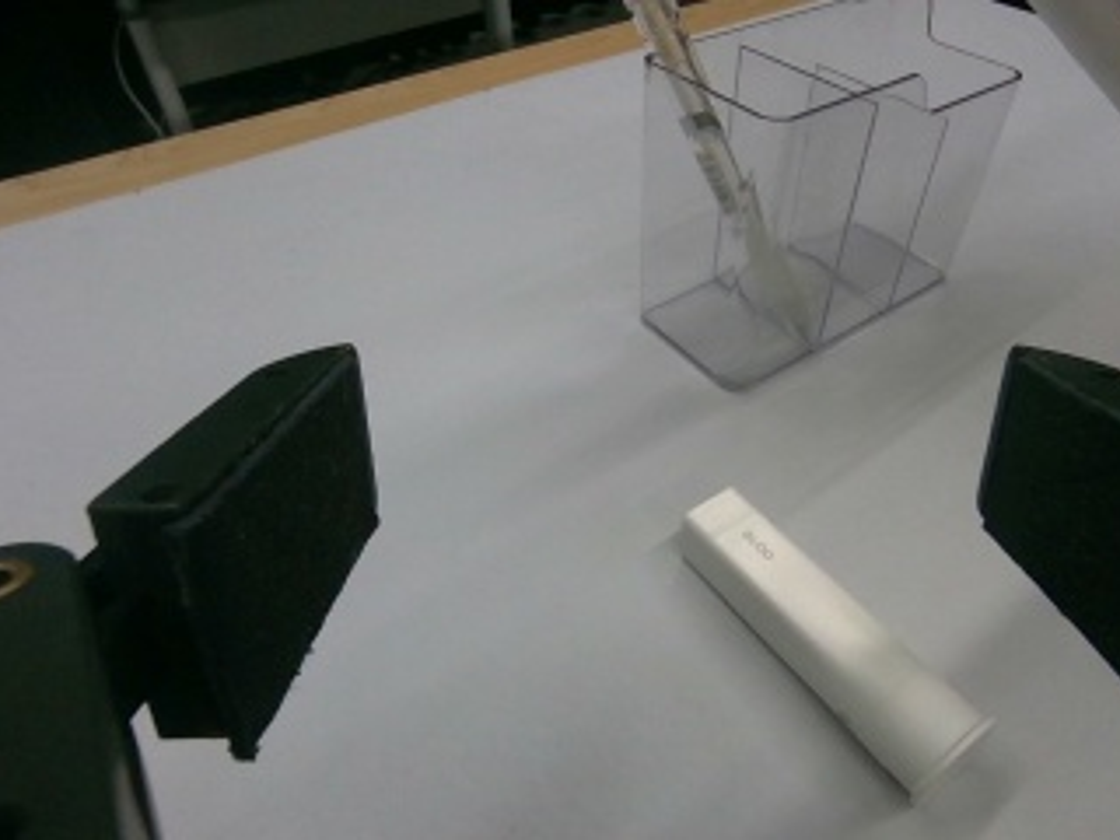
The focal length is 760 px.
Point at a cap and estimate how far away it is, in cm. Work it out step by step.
Pixel: (834, 638)
Edge pixels: (687, 513), (953, 761)
Apparent span = sqrt((953 - 687)^2 + (761 - 513)^2) = 364 px
Physical span ≈ 8.7 cm
Distance = focal length * physical span / apparent span = 760 * 8.7 / 364 = 18.2 cm
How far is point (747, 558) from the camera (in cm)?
20.4
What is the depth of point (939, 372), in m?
0.287
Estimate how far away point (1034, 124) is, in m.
0.436
